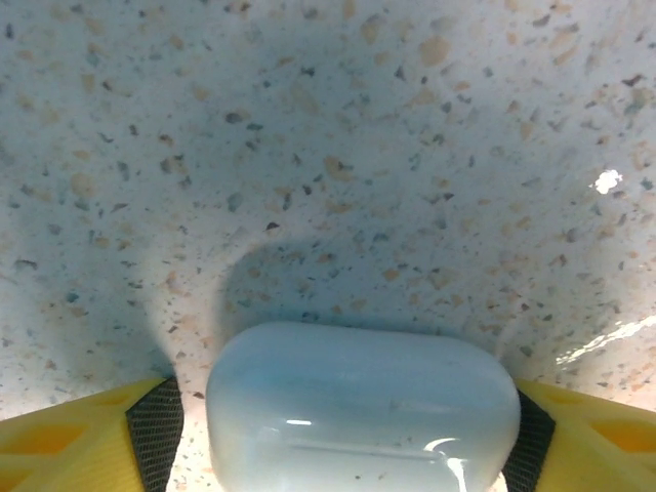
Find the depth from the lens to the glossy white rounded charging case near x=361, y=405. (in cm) 7.0 centimeters.
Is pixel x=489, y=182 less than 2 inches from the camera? No.
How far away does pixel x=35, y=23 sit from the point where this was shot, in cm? 6.3 centimeters.
